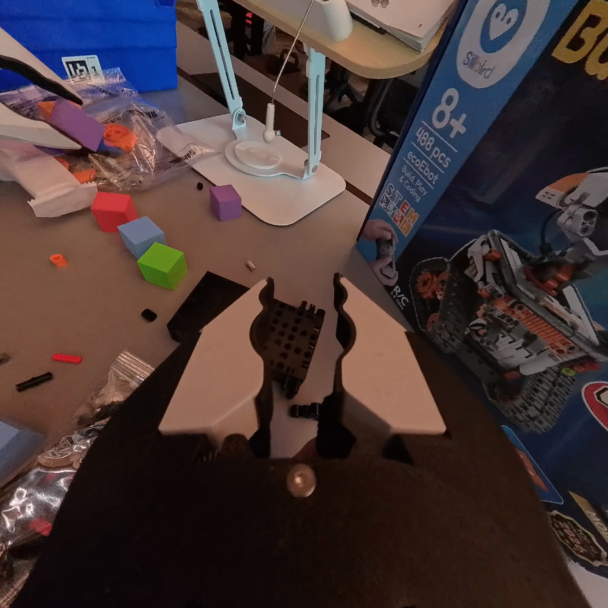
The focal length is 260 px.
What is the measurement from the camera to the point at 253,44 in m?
1.918

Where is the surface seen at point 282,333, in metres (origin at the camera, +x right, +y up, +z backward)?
(-0.017, -0.023, -0.199)

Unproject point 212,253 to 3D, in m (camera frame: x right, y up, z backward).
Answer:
(-0.091, 0.050, -0.252)

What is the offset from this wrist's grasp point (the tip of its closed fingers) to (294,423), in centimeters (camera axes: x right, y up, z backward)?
(-0.8, -10.2, -3.4)

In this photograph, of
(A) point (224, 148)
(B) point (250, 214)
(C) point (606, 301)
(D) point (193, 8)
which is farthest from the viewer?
(D) point (193, 8)

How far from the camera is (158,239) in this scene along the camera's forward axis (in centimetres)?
22.2

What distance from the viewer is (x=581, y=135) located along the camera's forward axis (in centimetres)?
11.9

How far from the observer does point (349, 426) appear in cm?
7.7

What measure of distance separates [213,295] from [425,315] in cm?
18.8

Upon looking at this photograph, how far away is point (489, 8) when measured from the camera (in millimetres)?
136

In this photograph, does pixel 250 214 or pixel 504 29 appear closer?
pixel 504 29

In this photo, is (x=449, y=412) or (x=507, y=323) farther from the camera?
(x=507, y=323)

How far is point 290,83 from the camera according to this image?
1.954m

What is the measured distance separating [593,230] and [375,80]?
198.3 centimetres

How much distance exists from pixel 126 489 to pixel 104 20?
1.586 feet

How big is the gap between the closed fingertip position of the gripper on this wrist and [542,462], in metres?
0.207

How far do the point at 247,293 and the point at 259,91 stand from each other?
21.46 inches

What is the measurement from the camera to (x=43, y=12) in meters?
0.260

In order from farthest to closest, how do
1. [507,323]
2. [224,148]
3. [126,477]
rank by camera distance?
[224,148]
[507,323]
[126,477]

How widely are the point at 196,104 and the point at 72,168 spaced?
253mm

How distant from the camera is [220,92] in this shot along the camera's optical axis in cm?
44.0

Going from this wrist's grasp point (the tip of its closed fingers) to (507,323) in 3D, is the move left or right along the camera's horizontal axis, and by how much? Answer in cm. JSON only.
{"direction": "right", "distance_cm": 13.6}

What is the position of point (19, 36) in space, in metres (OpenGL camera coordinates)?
(-0.289, 0.271, -0.259)

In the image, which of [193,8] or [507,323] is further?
[193,8]

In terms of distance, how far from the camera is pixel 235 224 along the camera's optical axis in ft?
0.924

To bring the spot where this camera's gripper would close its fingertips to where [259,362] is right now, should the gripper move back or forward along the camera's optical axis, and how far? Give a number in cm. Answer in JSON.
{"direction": "back", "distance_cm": 7.2}

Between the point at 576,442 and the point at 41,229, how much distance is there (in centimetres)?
42.5
